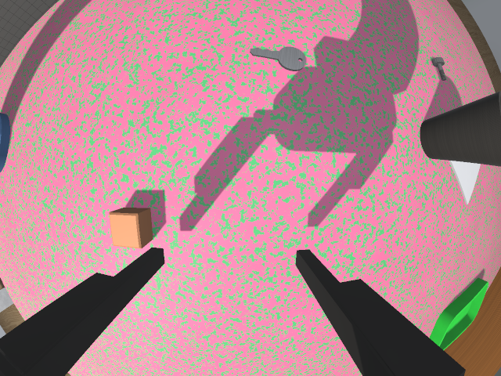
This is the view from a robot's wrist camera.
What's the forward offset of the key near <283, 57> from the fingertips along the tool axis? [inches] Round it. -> Roughly 1 inch.
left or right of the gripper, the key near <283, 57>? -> Should be right.
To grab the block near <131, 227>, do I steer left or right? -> Hmm, left.
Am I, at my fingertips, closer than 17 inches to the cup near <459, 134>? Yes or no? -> yes
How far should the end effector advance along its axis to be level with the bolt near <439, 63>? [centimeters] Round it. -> Around 2 centimeters to go.
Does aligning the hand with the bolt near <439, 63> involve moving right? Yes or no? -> yes
